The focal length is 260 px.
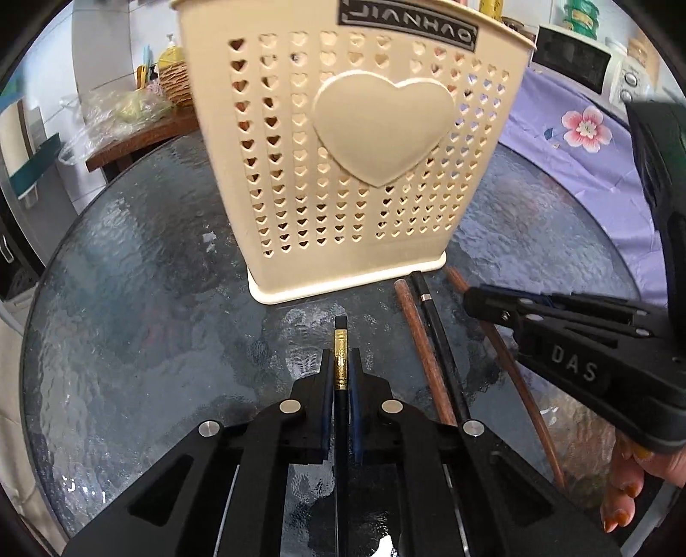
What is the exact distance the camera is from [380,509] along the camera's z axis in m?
0.091

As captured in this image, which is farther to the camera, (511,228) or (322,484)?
(511,228)

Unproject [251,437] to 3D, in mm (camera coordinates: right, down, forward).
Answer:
(-25, 41, 60)

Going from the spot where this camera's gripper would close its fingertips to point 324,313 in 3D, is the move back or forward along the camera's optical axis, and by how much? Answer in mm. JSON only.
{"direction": "forward", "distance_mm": 23}

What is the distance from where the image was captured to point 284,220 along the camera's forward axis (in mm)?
111

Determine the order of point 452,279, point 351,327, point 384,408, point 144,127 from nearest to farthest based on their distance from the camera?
point 384,408, point 351,327, point 452,279, point 144,127

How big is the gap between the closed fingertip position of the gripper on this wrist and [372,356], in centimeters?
1.9

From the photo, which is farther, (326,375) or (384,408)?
(326,375)

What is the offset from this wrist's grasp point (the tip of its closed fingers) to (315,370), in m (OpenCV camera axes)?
(-0.014, 0.008, 0.002)

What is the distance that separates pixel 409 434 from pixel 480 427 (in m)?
0.023

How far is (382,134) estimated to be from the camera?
86mm

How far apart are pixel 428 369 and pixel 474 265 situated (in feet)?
0.331

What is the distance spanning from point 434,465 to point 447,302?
0.419 feet

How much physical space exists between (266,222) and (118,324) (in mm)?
140

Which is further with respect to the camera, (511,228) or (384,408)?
(511,228)

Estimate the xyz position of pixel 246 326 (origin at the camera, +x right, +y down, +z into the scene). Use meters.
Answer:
(-0.056, 0.022, 0.145)

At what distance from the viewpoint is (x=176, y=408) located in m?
0.112

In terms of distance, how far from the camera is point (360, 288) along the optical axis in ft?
0.545

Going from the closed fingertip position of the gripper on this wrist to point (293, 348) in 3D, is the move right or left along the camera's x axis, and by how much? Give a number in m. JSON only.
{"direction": "left", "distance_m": 0.027}

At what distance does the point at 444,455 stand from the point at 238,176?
11.3cm

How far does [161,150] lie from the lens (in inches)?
12.39

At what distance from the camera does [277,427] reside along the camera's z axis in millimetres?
66

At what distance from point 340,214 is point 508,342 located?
13.4 cm

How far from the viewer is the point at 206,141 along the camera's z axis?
0.071 meters

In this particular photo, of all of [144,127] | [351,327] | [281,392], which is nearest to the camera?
[281,392]

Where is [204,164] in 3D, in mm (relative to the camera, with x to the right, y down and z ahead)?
(-170, -153, 266)

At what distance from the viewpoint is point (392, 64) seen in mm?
62
